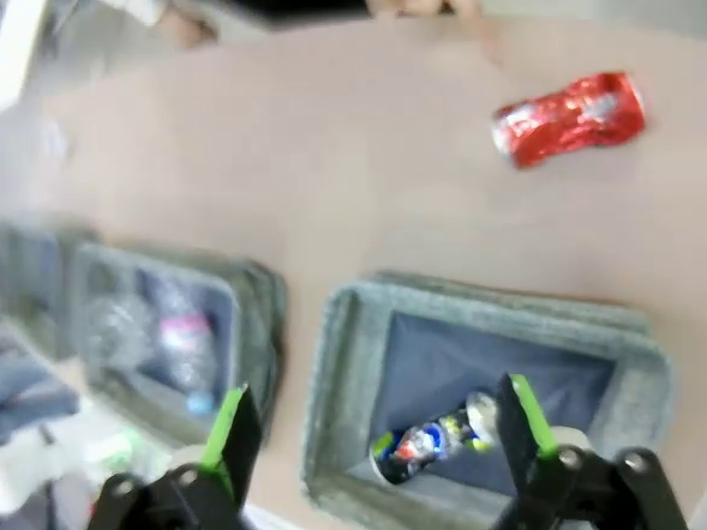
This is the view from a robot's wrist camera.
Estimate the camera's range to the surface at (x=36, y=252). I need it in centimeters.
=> 72.0
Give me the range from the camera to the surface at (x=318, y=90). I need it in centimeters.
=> 43.3
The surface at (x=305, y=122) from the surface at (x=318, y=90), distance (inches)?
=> 1.5
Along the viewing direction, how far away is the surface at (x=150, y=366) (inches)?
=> 22.1
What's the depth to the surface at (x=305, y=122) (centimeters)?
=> 44.2
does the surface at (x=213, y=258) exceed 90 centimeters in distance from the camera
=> no
